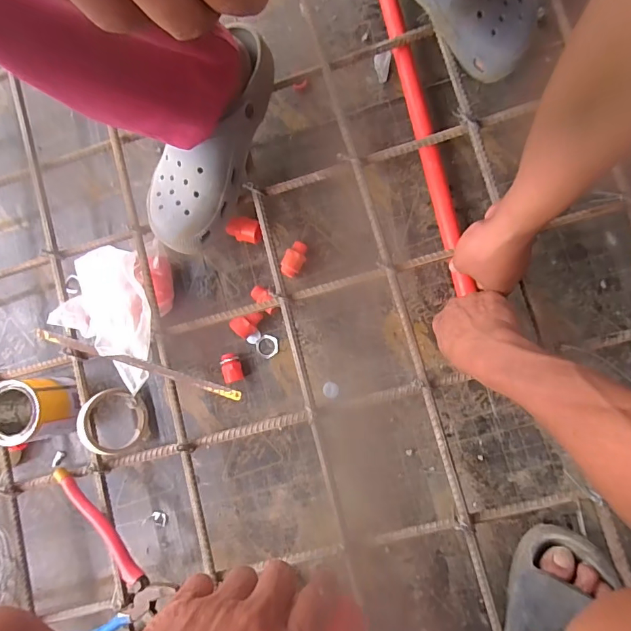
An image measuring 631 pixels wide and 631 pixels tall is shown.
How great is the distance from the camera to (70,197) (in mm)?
697

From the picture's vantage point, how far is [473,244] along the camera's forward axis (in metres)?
0.452

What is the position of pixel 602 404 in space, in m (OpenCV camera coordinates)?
(0.210, 0.065, 0.315)

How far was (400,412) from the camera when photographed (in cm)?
58.5

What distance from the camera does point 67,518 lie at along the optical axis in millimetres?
681

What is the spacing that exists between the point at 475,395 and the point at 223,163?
0.442 metres

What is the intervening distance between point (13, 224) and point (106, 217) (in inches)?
6.65

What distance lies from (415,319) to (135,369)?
0.392m

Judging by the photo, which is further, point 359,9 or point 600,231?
point 359,9

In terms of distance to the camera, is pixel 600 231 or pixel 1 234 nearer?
pixel 600 231

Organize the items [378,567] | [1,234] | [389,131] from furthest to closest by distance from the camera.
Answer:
[1,234]
[389,131]
[378,567]

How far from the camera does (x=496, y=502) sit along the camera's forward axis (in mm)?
555

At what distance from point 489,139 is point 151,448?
0.654 metres

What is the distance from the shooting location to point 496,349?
416mm

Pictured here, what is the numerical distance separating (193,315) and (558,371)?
0.477 metres

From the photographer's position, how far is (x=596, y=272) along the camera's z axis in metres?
0.559

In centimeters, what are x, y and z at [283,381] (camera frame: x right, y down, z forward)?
(-4.5, 9.4, 61.0)

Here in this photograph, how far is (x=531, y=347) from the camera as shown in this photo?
1.290 ft

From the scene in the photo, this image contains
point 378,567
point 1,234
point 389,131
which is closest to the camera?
point 378,567

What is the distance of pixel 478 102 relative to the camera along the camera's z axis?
606 millimetres

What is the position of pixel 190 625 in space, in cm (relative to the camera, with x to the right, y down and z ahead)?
(-6.2, 15.5, 21.6)

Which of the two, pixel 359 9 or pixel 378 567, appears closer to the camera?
pixel 378 567

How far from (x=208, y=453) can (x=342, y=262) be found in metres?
0.337
